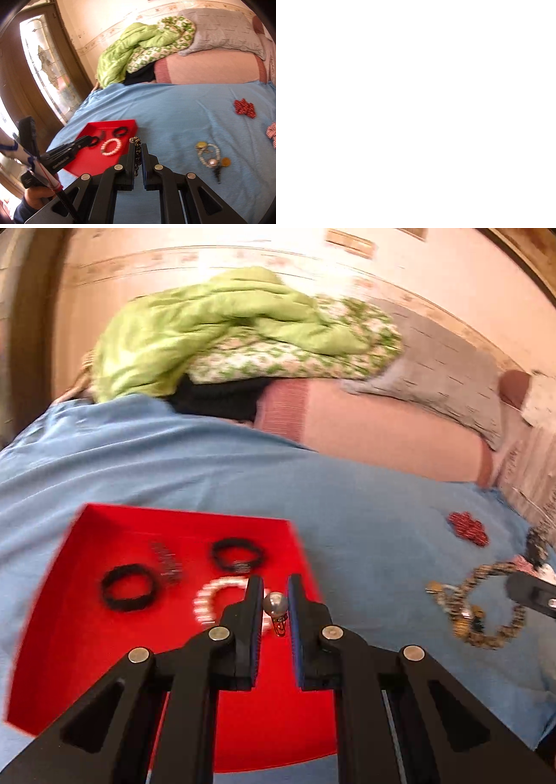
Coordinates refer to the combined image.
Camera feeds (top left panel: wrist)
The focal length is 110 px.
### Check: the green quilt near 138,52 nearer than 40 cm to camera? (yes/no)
No

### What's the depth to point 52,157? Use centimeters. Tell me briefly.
12.7 cm from the camera.

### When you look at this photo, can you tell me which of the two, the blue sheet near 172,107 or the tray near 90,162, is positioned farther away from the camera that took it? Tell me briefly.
the blue sheet

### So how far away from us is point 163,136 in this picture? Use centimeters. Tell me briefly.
Estimated at 29.8 cm.

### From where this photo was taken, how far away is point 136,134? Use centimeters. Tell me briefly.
Estimated at 34.3 cm.

